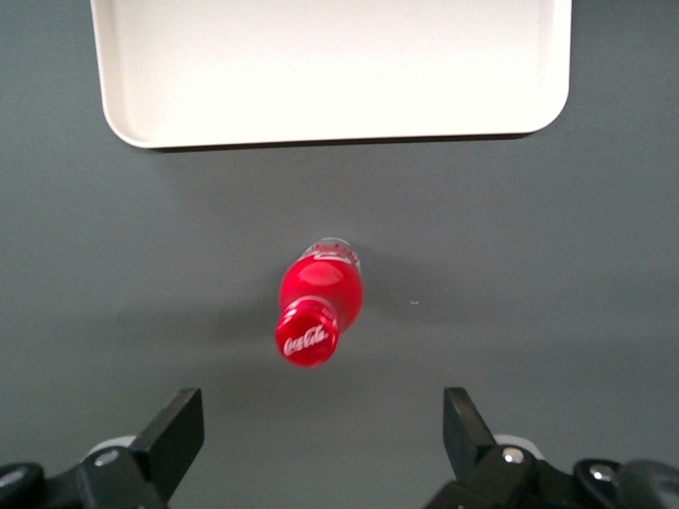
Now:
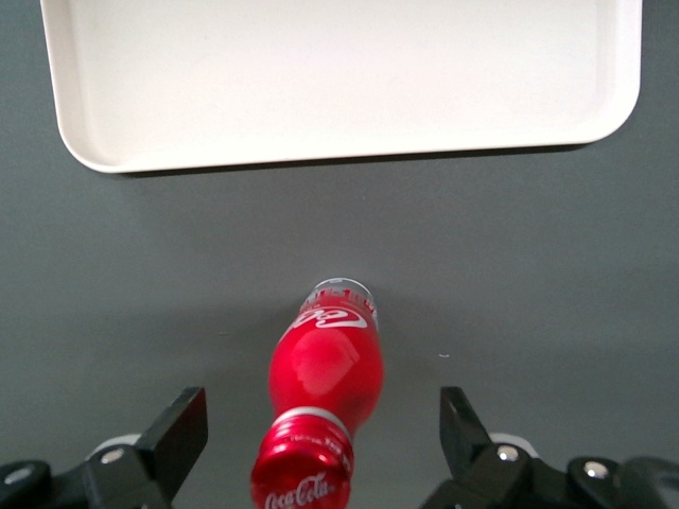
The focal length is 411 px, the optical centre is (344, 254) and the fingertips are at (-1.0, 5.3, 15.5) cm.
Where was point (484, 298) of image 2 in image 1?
[447, 256]
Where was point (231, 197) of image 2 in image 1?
[244, 170]
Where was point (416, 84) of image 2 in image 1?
[395, 81]
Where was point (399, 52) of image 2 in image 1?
[382, 55]
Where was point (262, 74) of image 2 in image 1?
[271, 70]
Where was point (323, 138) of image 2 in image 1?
[319, 123]
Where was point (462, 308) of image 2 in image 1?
[429, 263]
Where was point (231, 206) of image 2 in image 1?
[243, 177]
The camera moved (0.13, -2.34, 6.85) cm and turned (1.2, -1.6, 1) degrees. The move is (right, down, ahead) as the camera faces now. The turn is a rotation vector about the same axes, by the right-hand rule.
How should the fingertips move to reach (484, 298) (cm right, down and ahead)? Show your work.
In image 1: (447, 256)
Lens distortion: small
Without the rotation = (447, 256) rotated by (-1.2, 1.6, -1) degrees = (459, 263)
Parallax in y = 263 − 298 = -35 px
Pixels from centre = 263 − 254 = 9 px
Depth = (focal length × move down − pixels from centre × move ahead) ÷ parallax = (411 × (-2.34) − 9 × 6.85) ÷ (-35) = (-961.74 − 61.65) ÷ (-35) = -1023.39 ÷ (-35) = 29.2 cm
Right of the camera = (x − centre x) × depth ÷ focal length = (484 − 344) × 29.2 ÷ 411 = 9.9 cm
Down from the camera = (y − centre y) × depth ÷ focal length = (298 − 254) × 29.2 ÷ 411 = 3.1 cm
From the fingertips = (right, down, depth) − fingertips = (9.9, 3.1, 29.2) − (-1.0, 5.3, 15.5) = (10.9, -2.2, 13.7) cm
If I closed now, would that point be between the fingertips? no
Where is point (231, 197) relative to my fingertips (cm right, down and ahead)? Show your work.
In image 1: (244, 170)
Lens distortion: small
Without the rotation = (244, 170) rotated by (-1.2, 1.6, -1) degrees = (255, 181)
Parallax in x = 255 − 231 = 24 px
Pixels from centre = 255 − 344 = -89 px
Depth = (focal length × move right − pixels from centre × move ahead) ÷ parallax = (411 × 0.13 − (-89) × 6.85) ÷ 24 = (53.43 − (-609.65)) ÷ 24 = 663.08 ÷ 24 = 27.6 cm
Right of the camera = (x − centre x) × depth ÷ focal length = (231 − 344) × 27.6 ÷ 411 = -7.6 cm
Down from the camera = (y − centre y) × depth ÷ focal length = (197 − 254) × 27.6 ÷ 411 = -3.8 cm
From the fingertips = (right, down, depth) − fingertips = (-7.6, -3.8, 27.6) − (-1.0, 5.3, 15.5) = (-6.6, -9.1, 12.1) cm
If I closed now, would that point be between the fingertips? no
